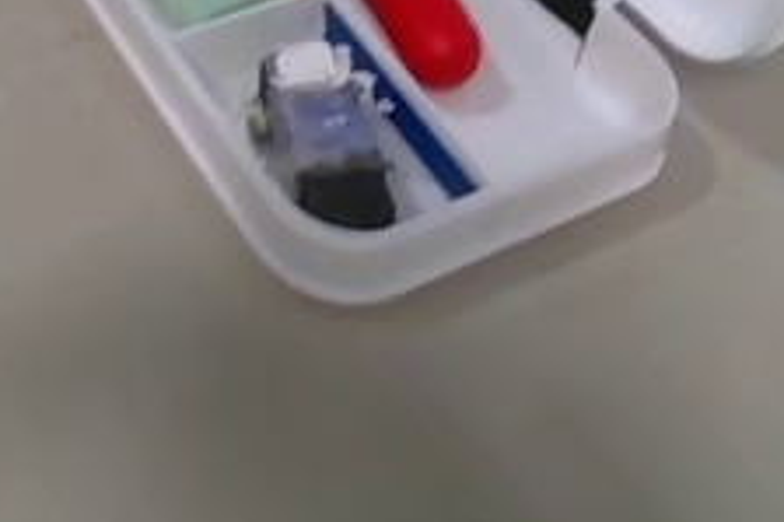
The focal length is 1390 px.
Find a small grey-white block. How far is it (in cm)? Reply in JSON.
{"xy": [330, 124], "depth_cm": 26.8}
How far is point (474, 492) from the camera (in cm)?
21.7
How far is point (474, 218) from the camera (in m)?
0.243
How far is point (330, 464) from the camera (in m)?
0.220
